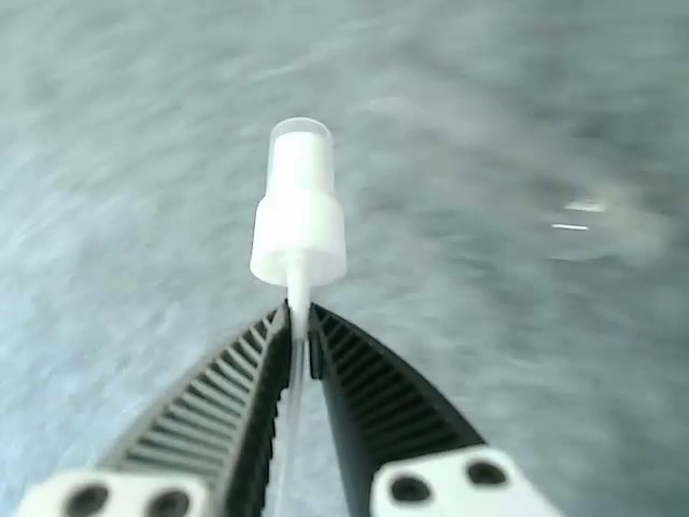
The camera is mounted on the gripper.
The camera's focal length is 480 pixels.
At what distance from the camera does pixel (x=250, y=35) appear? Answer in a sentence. From the lens, pixel (x=250, y=35) is about 22.3cm away.
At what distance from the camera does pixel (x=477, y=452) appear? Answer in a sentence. From the lens, pixel (x=477, y=452) is about 8.0cm away.
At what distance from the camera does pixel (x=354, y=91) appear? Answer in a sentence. From the lens, pixel (x=354, y=91) is about 20.9cm away.
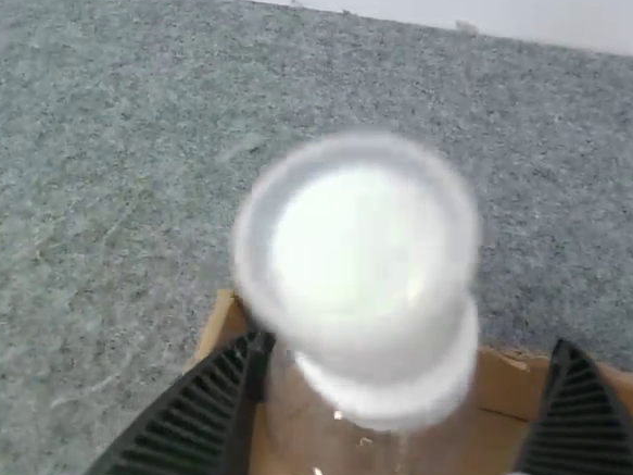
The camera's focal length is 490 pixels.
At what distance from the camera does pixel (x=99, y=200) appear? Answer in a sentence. From the lens, pixel (x=99, y=200) is about 23.1cm away.
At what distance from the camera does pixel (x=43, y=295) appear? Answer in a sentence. From the lens, pixel (x=43, y=295) is about 20.5cm away.
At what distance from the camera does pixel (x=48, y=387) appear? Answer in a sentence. From the lens, pixel (x=48, y=387) is about 18.5cm away.
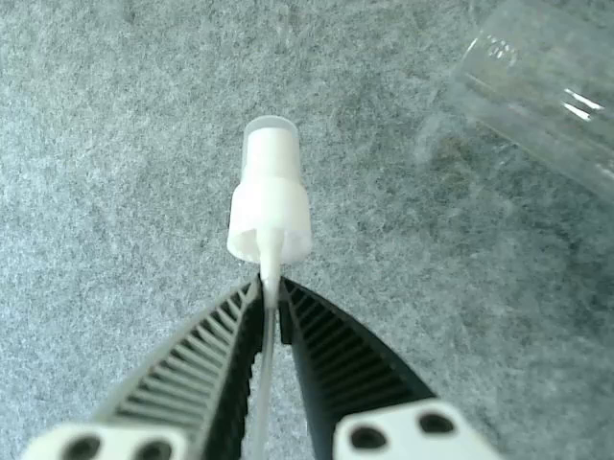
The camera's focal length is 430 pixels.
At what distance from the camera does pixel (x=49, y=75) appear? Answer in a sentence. From the lens, pixel (x=49, y=75) is about 25.2cm away.
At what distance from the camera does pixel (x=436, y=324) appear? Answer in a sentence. From the lens, pixel (x=436, y=324) is about 17.6cm away.
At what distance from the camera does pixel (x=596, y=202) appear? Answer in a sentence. From the lens, pixel (x=596, y=202) is about 15.7cm away.
